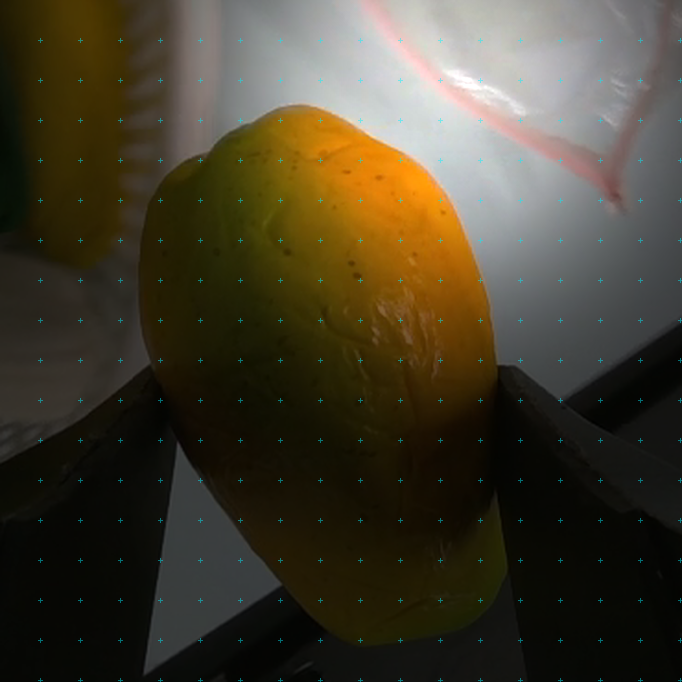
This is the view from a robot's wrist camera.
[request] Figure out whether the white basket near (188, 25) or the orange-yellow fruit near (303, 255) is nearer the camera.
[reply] orange-yellow fruit
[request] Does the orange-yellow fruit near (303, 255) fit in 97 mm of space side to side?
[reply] Yep.
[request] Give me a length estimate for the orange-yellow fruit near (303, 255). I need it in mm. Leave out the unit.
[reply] 96
